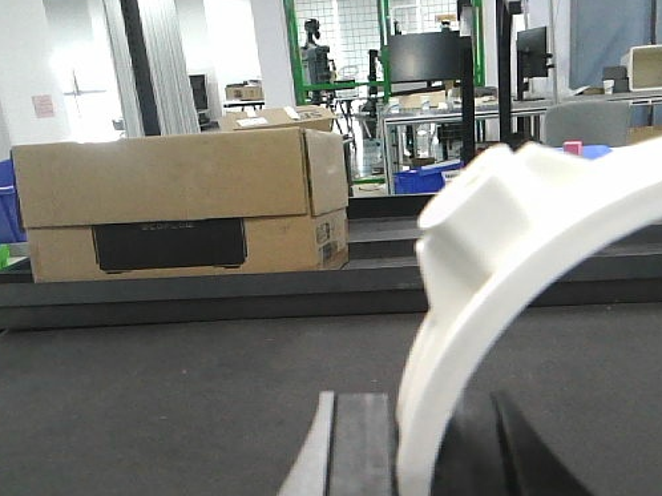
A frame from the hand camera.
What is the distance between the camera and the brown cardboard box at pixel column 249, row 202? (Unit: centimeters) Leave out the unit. 99.7
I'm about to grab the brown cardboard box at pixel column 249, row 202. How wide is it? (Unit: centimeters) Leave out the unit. 21.5
